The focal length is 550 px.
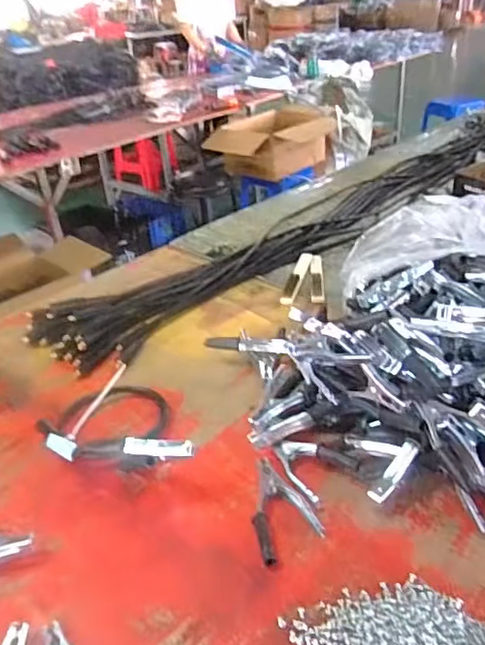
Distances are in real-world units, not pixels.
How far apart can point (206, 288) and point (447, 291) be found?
508 millimetres

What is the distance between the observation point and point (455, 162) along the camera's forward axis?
1764 millimetres

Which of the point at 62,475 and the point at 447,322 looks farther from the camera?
the point at 62,475

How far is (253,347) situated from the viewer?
0.91 metres

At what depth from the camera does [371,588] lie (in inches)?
23.12

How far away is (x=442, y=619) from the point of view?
54.7 centimetres

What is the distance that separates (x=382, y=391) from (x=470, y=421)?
115mm

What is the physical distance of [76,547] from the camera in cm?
66.7

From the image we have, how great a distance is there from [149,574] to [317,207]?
1099 millimetres

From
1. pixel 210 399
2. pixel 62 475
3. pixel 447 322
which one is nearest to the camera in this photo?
pixel 447 322

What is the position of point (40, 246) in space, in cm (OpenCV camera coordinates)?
(-95.1, -35.8, 261.4)

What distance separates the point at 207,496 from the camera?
72.1 cm

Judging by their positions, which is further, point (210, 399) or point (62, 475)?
point (210, 399)

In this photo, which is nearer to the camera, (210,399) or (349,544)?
(349,544)

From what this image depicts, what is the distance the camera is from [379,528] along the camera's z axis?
2.154 ft

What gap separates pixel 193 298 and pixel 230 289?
0.279 ft

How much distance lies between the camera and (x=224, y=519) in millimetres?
685

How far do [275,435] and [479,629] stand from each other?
0.32 meters

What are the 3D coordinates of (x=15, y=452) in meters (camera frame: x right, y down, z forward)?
(-0.337, 0.194, 0.820)

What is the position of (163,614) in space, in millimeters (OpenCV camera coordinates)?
(-85, 316, 588)

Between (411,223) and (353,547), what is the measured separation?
0.65 meters

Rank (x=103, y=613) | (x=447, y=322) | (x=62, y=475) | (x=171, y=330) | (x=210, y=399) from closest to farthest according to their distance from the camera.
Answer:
(x=103, y=613) → (x=447, y=322) → (x=62, y=475) → (x=210, y=399) → (x=171, y=330)

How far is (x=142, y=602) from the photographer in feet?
1.98
